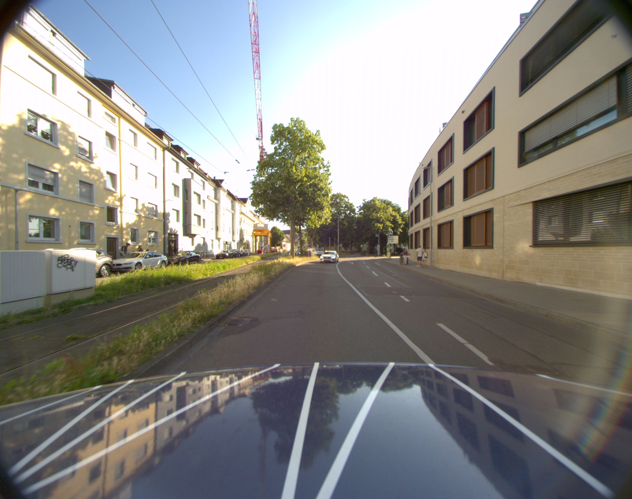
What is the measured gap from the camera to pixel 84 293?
6356 mm

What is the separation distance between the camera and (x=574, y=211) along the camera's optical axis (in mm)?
7673

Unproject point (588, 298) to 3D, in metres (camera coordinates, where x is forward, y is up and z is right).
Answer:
(7.05, -1.46, 8.62)

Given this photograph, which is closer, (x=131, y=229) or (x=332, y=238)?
(x=131, y=229)

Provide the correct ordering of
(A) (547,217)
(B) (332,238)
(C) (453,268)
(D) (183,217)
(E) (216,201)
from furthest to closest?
(B) (332,238) > (E) (216,201) > (D) (183,217) > (C) (453,268) > (A) (547,217)

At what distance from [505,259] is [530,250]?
4.21 feet

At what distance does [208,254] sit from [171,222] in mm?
12709

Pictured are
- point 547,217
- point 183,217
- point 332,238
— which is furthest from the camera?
point 332,238

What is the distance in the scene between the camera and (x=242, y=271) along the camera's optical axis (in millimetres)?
17173

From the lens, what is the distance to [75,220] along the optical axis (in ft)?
50.2

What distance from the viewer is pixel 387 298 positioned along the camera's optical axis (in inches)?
362

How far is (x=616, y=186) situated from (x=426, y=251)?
53.6 ft

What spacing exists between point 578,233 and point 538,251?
1.26m

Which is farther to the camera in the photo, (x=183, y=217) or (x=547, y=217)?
(x=183, y=217)

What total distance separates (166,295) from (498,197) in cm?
1528

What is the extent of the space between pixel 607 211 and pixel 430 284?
7334mm

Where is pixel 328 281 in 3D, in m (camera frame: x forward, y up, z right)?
(13.47, -1.81, 0.69)

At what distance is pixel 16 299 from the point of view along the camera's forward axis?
4.88 meters

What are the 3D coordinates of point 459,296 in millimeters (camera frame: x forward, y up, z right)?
(9622, -1912, 6188)

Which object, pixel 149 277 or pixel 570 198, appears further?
pixel 149 277

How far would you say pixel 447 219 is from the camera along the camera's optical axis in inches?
649

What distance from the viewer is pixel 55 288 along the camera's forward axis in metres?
5.65

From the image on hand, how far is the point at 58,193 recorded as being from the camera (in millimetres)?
14190
